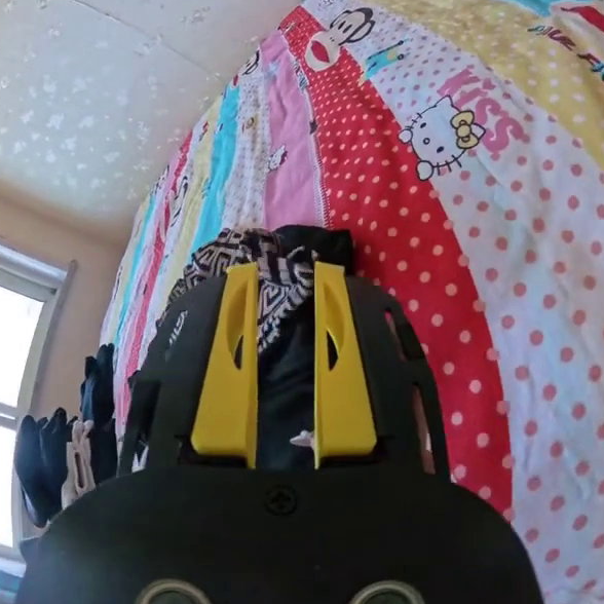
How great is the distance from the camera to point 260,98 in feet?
1.781

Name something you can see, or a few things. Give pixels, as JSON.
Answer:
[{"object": "patterned cuff", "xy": [278, 298]}]

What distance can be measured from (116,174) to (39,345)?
0.957 m

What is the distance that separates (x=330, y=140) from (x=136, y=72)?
3.084 ft

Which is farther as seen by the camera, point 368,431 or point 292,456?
point 292,456

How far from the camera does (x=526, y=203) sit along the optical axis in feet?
0.430

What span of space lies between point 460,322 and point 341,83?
0.351 metres

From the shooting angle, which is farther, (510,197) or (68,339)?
(68,339)

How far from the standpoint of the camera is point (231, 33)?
25.28 inches

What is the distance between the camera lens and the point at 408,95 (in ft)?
0.726

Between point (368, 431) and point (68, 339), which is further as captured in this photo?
point (68, 339)

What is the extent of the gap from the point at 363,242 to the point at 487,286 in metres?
0.098

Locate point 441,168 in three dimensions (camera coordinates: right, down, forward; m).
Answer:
(0.101, -0.092, 0.178)

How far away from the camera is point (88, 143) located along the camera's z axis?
882mm

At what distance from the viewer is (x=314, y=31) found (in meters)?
0.437

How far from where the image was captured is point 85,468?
464 mm

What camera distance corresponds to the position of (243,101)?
0.606 m

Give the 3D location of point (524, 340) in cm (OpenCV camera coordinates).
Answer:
(11.3, 2.1, 12.2)
